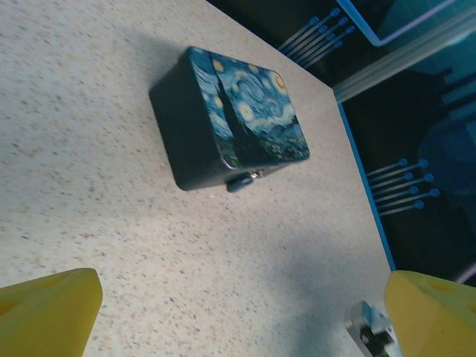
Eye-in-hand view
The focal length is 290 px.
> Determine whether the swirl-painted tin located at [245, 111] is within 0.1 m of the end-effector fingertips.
no
